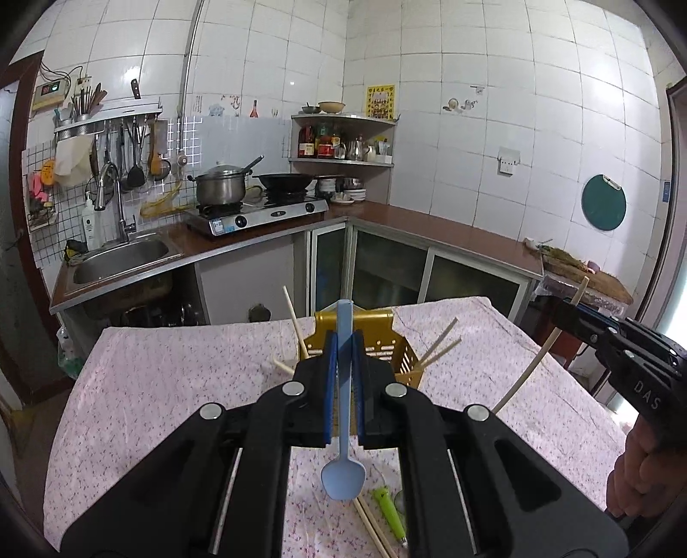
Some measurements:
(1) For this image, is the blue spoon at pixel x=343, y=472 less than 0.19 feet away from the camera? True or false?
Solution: false
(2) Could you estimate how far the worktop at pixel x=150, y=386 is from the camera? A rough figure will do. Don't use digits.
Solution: one foot
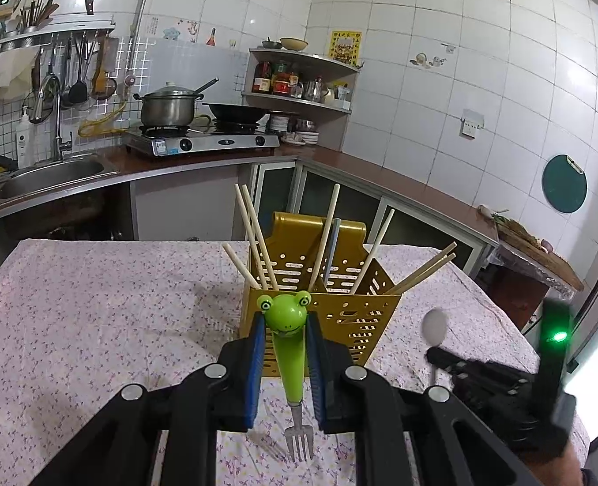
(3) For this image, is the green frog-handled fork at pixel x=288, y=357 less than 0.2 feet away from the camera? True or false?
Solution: false
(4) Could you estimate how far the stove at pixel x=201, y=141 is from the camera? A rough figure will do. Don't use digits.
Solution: three feet
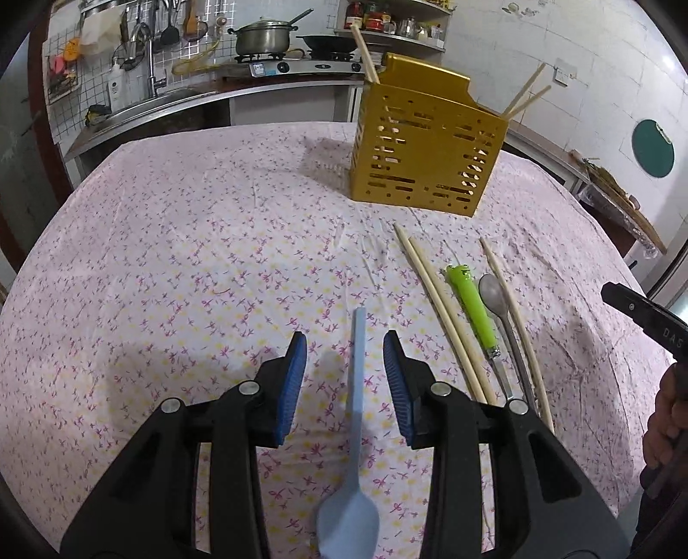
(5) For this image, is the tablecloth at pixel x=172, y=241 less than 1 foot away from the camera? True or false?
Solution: true
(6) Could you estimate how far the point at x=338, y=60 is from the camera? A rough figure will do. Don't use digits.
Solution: three feet
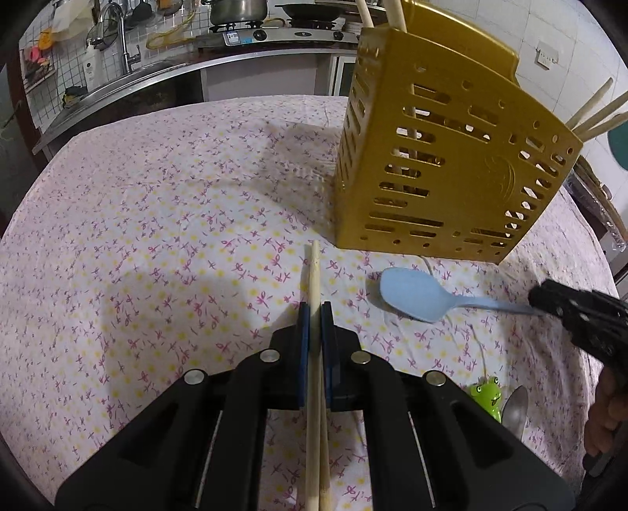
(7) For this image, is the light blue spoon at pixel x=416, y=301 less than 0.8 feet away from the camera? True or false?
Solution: true
